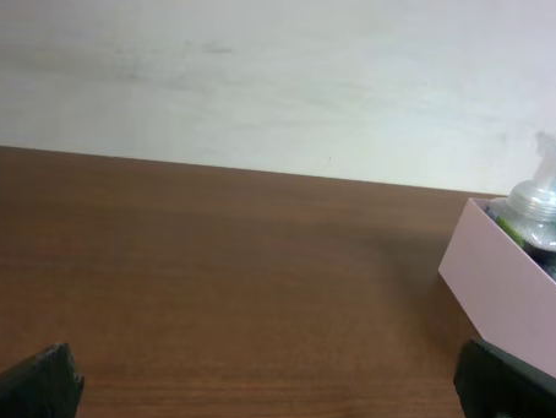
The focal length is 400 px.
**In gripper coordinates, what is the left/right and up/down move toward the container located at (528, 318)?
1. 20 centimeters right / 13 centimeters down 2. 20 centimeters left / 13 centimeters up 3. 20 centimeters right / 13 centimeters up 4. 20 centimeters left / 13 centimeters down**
1

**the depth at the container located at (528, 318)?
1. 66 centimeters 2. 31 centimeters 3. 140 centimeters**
2

